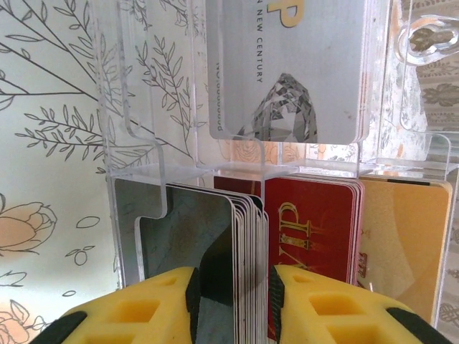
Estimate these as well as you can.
Seen from the wrist camera, is moving the pale grey card at x=287, y=72 toward the orange-tan card at x=405, y=244 a move to the right or to the left?
1) right
2) left
Answer: 1
In the frame, which way do you look from the pale grey card at x=287, y=72 to find the orange-tan card at x=405, y=244: down or up?
1) up
2) down
Answer: 2
Does a forward translation of 7 cm carry the gripper's fingertips past the point level with the orange-tan card at x=405, y=244?
1) No
2) Yes
Answer: 2
which direction in depth does the orange-tan card at x=405, y=244 travel to get to the cards at x=247, y=236: farther from the camera or closer to it?
1) closer
2) farther
Answer: 1
is the cards at x=247, y=236 down or up from the pale grey card at x=287, y=72 in the frame
1) up
2) down
Answer: 2
Pick the orange-tan card at x=405, y=244 as your reference: is the cards at x=247, y=236 to the left or to the right in the frame?
1) right
2) left
Answer: 2
In this wrist-camera image, is the pale grey card at x=287, y=72 closer to the camera than the orange-tan card at x=405, y=244 or farther from it?
1) closer
2) farther
Answer: 1
